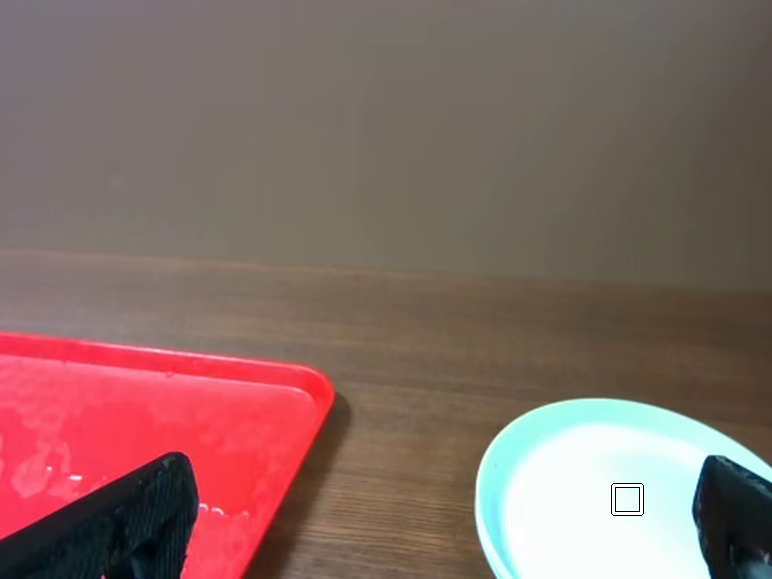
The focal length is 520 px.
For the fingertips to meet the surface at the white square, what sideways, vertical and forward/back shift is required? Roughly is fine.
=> Right: 11 centimetres, then down: 18 centimetres, then forward: 16 centimetres
